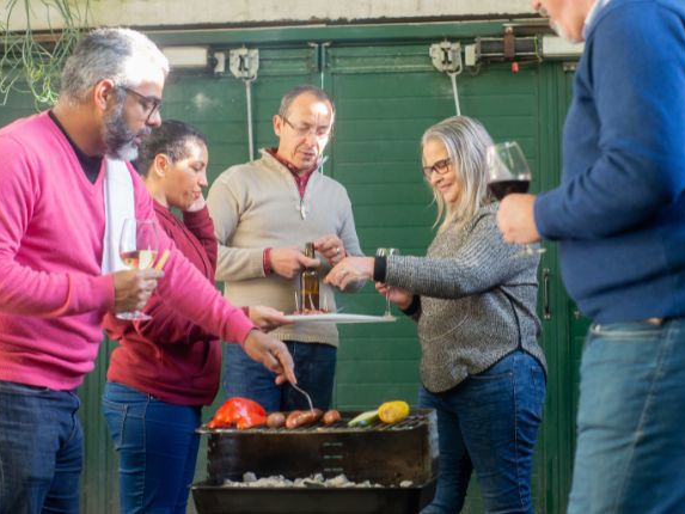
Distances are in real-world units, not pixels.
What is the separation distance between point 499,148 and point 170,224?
129 centimetres

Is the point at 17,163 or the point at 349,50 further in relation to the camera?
the point at 349,50

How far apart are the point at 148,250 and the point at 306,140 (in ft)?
4.40

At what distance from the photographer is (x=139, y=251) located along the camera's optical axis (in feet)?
8.01

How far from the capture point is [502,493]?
306 cm

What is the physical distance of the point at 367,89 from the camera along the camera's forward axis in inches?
210

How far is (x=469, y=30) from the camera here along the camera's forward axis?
17.2ft

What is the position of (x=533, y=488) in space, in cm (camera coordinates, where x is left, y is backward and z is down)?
(-92, -517, 112)

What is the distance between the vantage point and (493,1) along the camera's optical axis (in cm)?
523

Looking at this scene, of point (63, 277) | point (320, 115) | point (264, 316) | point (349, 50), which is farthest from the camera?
point (349, 50)

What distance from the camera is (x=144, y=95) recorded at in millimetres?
2579

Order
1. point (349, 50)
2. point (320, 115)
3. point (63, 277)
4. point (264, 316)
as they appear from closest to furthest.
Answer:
point (63, 277) → point (264, 316) → point (320, 115) → point (349, 50)

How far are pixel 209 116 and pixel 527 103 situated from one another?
5.17ft

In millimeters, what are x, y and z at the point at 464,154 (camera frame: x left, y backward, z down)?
(-369, -3245, -309)

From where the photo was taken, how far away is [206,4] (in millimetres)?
5352

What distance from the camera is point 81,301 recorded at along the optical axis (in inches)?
88.4

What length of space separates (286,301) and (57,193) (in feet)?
4.40

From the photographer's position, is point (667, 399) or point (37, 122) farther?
point (37, 122)

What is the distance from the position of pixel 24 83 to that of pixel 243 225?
2328 millimetres

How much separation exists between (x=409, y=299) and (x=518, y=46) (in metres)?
2.19

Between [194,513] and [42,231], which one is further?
[194,513]

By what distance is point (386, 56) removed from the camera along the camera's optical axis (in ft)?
17.5

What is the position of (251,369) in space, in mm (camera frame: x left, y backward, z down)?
(290, -3439, 361)
